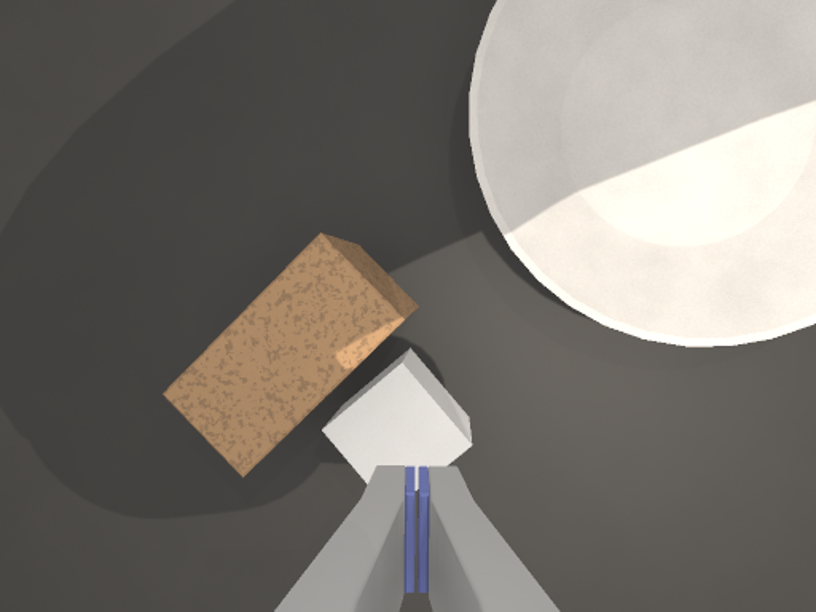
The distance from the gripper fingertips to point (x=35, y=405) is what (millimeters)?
about 199 mm
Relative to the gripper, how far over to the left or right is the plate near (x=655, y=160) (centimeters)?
right: 9.3 cm
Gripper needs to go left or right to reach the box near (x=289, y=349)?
left
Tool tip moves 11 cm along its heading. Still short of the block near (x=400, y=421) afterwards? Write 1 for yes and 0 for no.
0
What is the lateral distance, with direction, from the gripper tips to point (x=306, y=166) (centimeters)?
left: 4.5 cm
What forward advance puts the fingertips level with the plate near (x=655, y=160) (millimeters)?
about 86 mm
